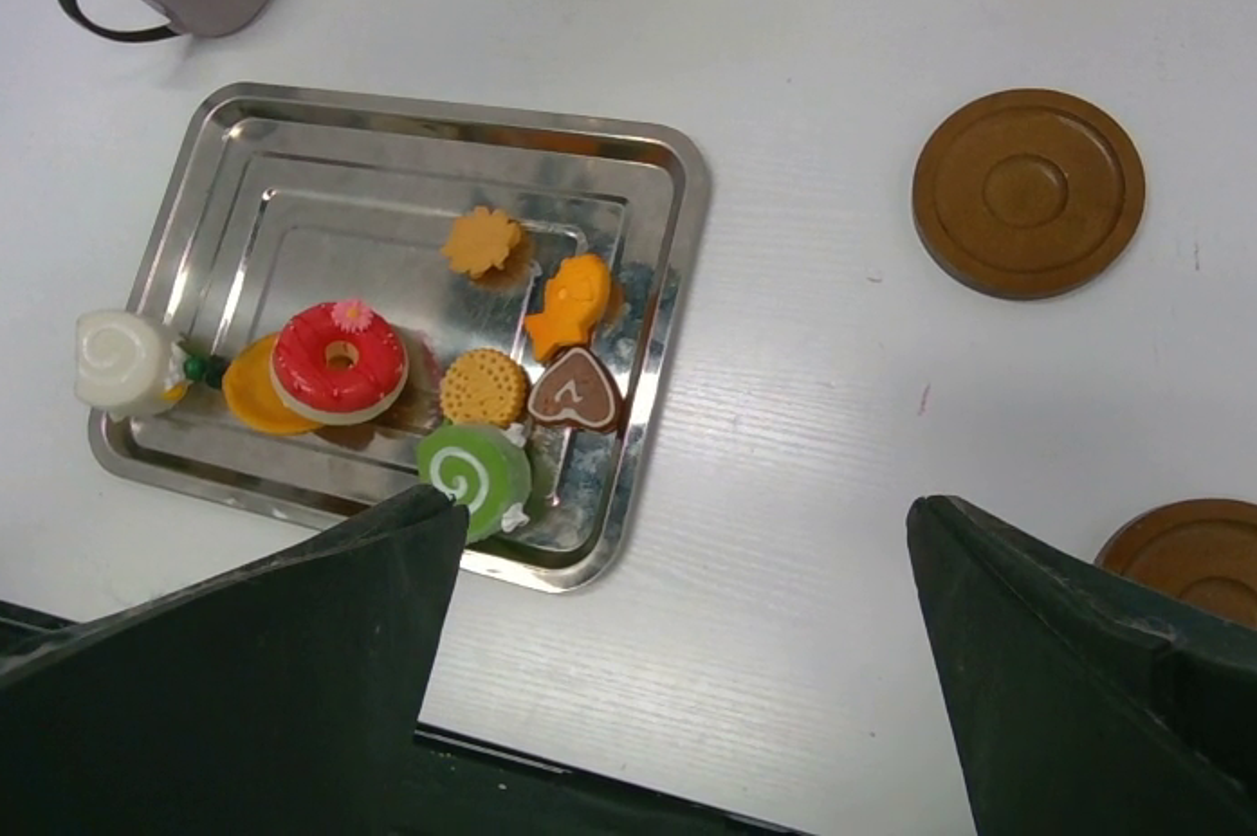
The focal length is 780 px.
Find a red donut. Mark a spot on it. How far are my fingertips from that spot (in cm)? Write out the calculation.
Where the fingertips would meet: pixel (682, 495), depth ≈ 14.9 cm
Red donut: pixel (338, 354), depth ≈ 42.2 cm
Forward = object depth − fingertip depth = 42.2 − 14.9 = 27.3 cm
Right of the fingertips ≈ -19.2 cm
Down from the fingertips ≈ -4.3 cm
Distance = √(forward² + right² + down²) = √(27.3² + (-19.2)² + (-4.3)²) = 33.7 cm
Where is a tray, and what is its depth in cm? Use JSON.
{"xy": [327, 179], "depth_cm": 48.0}
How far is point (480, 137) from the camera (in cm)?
45.9
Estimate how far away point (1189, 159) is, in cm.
38.1
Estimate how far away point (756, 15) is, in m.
0.443
